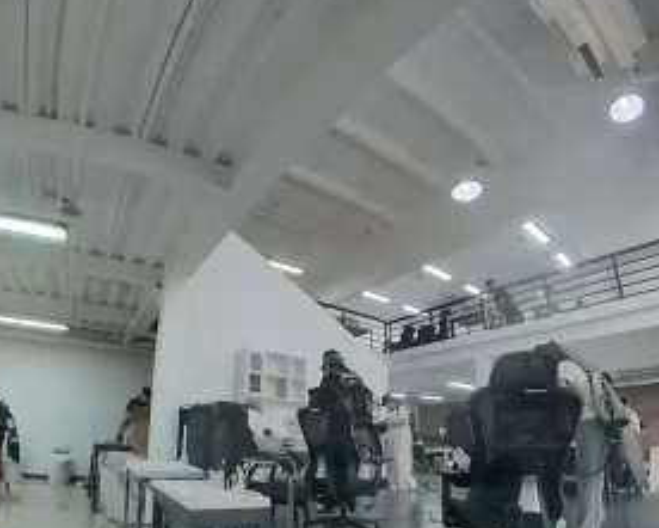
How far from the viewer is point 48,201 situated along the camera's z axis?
2.61 m

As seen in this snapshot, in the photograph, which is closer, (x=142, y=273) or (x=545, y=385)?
(x=545, y=385)

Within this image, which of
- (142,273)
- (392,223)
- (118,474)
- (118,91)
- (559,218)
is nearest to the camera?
(118,91)

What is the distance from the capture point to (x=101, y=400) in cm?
475.7

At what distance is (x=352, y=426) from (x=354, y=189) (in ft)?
19.83

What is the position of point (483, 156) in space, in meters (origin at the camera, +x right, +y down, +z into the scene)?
(2.891, -2.086, 7.015)

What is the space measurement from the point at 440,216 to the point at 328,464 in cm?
660.1

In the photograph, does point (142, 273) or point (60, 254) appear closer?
point (60, 254)

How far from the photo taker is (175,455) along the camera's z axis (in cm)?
302.6

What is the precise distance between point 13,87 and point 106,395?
15.943 ft

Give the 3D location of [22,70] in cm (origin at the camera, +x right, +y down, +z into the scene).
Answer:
(-159.3, -122.0, 158.3)

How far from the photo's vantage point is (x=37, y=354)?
4372 mm

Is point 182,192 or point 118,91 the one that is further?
point 182,192

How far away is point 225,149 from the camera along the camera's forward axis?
2.50 m

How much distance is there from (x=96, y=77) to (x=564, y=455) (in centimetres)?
301.4

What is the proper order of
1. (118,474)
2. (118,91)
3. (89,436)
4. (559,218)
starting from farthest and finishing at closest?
(559,218), (89,436), (118,474), (118,91)

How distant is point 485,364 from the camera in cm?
654.9

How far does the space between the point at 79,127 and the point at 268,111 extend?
1122 mm

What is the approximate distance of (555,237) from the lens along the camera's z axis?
688.9 centimetres

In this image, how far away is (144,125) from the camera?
216.3cm

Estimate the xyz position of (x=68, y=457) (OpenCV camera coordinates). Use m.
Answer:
(-4.040, 2.829, 4.100)

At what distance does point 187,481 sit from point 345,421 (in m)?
1.20

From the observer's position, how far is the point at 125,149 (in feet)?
7.16
